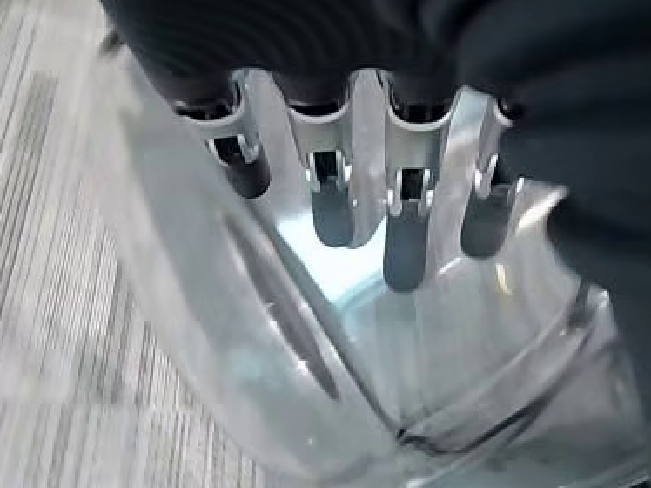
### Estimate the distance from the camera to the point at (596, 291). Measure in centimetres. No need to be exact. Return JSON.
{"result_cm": 18}

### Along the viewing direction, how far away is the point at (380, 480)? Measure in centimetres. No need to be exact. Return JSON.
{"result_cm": 25}

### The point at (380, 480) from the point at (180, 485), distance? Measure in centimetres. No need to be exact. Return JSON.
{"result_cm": 36}

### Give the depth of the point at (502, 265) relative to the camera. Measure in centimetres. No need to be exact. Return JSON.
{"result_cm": 21}

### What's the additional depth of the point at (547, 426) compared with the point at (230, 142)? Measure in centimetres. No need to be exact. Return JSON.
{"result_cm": 7}

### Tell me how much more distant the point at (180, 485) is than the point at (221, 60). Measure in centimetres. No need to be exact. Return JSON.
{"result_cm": 46}

